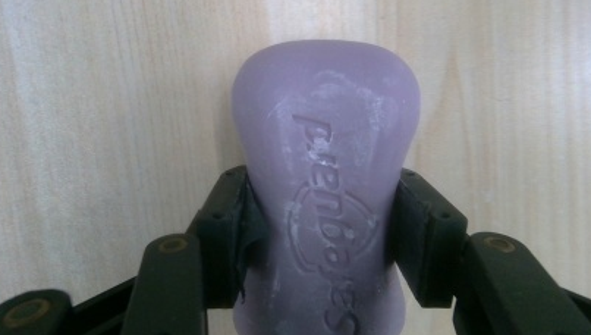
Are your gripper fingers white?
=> No, they are black.
Which one is closer up, the point at x=56, y=155 or the purple soap bar at pixel x=326, y=174?
=> purple soap bar at pixel x=326, y=174
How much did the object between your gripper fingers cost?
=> I can't tell its price from the photo.
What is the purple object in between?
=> The black gripper fingers
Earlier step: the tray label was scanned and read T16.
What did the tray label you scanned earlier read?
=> T16
